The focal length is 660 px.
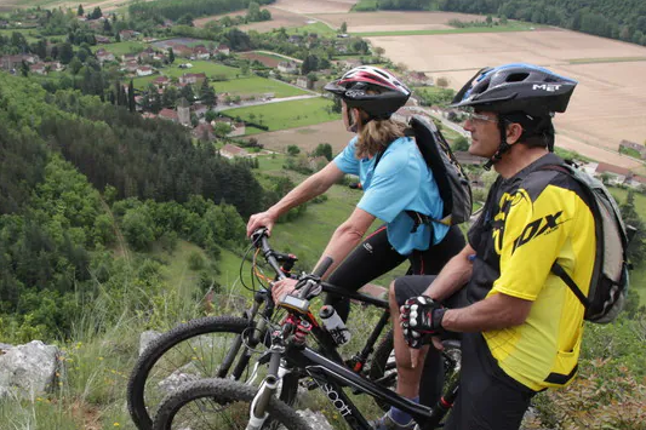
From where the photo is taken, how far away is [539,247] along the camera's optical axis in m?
2.57

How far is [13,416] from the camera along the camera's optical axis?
416 centimetres

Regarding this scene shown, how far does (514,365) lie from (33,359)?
397 centimetres

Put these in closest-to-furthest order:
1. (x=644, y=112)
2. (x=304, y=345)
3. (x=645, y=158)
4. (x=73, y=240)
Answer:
(x=304, y=345)
(x=73, y=240)
(x=645, y=158)
(x=644, y=112)

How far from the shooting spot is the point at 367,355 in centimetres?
409

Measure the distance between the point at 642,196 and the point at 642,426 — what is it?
181 ft

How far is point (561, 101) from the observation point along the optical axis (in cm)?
289

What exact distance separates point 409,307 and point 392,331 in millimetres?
1096

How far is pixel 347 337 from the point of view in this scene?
12.6ft

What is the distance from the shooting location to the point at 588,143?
62.2m

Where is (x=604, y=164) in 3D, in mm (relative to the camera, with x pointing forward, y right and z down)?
(57488, 22080, -3901)

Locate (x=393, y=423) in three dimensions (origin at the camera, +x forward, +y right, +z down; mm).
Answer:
(3626, 371, 1136)

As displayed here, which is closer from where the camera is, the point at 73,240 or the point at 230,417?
the point at 230,417

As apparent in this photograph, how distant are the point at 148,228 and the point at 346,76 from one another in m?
47.4

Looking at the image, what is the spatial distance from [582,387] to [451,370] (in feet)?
3.70

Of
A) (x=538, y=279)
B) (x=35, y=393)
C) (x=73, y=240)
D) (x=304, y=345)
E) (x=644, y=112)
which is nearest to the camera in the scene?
(x=538, y=279)

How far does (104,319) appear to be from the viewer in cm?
622

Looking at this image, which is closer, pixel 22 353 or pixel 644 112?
pixel 22 353

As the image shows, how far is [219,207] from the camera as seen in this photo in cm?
5196

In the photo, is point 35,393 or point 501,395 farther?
point 35,393

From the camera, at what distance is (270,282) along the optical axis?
353 cm

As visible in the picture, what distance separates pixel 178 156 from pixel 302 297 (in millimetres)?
57040

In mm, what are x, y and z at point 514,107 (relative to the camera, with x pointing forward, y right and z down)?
(2831, 747, -425)
